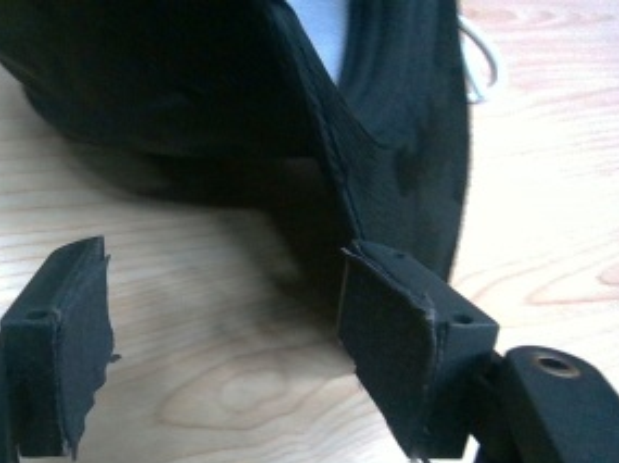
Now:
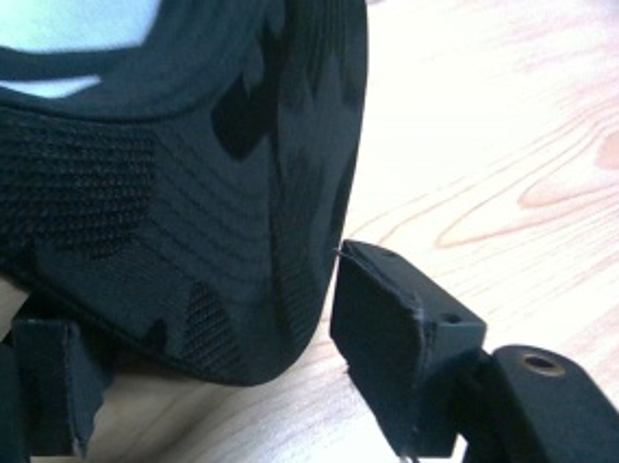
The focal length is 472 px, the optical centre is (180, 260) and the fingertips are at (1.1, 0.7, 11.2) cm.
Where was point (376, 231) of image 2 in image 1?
[476, 283]
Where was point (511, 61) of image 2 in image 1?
[593, 165]
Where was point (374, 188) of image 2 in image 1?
[477, 249]
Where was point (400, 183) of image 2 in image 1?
[496, 249]
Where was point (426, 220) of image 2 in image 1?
[518, 281]
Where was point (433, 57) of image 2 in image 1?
[524, 153]
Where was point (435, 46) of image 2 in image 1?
[526, 144]
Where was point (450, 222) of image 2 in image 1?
[538, 286]
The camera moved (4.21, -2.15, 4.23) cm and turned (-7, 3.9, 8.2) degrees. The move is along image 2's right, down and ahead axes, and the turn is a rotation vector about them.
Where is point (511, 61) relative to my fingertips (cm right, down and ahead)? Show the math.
Match in image 1: (593, 165)
Lens distortion: small, but the point shifts too little to triangulate reliably
Depth by eye ~ 22.5 cm
Right of the camera ~ 16.0 cm
Down from the camera ~ -9.6 cm
Offset = (right, down, depth) - fingertips = (16.0, -9.6, 22.5) - (1.1, 0.7, 11.2) = (14.9, -10.3, 11.3) cm
Between the fingers? no
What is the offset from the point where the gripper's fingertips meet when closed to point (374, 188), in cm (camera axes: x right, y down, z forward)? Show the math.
Match in image 1: (477, 249)
Lens distortion: small
With the camera's turn undone = (477, 249) rotated by (7, -3.9, -8.2) degrees = (430, 153)
Disparity in x = 430 - 374 = 56 px
Pixels from centre = 430 - 180 = 250 px
Depth = (focal length * move right - pixels from centre * move ahead) / disparity = (472 * 4.21 - 250 * 4.23) / 56 = (1987.12 - 1057.5) / 56 = 929.62 / 56 = 16.6 cm
Right of the camera = (x - centre x) * depth / focal length = (374 - 180) * 16.6 / 472 = 6.8 cm
Down from the camera = (y - centre y) * depth / focal length = (188 - 260) * 16.6 / 472 = -2.5 cm
Offset = (right, down, depth) - fingertips = (6.8, -2.5, 16.6) - (1.1, 0.7, 11.2) = (5.7, -3.2, 5.4) cm
Between the fingers? no
